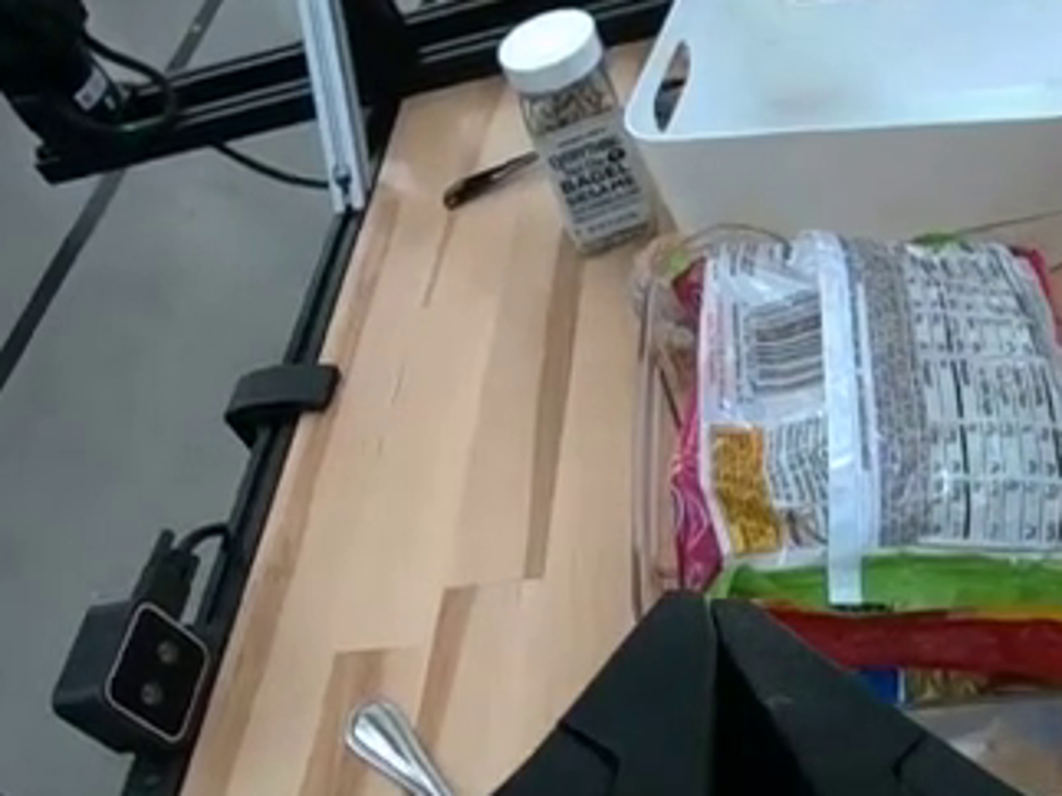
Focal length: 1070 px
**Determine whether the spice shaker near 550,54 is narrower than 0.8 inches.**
No.

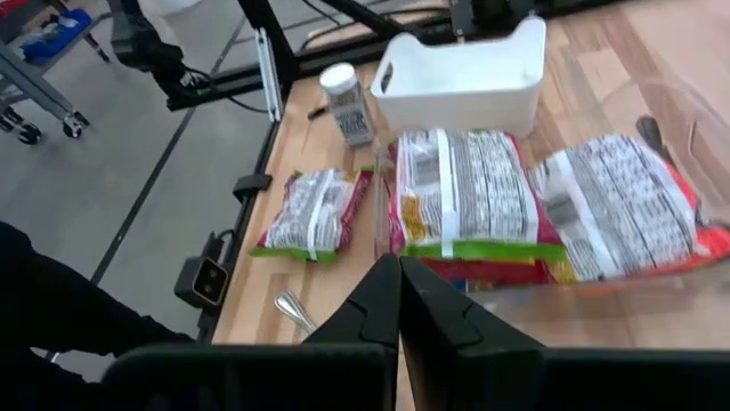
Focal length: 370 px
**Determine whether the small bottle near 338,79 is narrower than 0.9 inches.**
No.

